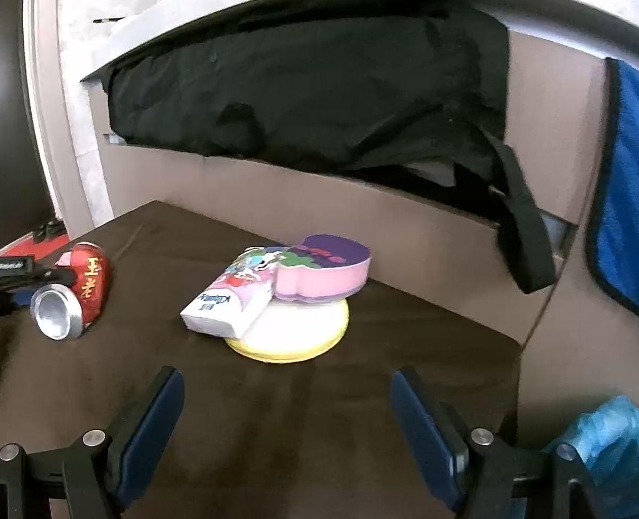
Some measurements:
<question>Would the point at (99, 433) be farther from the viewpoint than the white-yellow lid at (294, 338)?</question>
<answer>no</answer>
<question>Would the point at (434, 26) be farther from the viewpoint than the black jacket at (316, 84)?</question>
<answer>no</answer>
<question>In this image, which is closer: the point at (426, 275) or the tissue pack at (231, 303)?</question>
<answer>the tissue pack at (231, 303)</answer>
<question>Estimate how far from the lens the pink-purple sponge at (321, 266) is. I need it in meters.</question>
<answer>0.259 m</answer>
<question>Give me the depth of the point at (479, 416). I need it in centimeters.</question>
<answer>19.5 cm</answer>
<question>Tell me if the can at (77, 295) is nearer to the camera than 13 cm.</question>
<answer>no</answer>
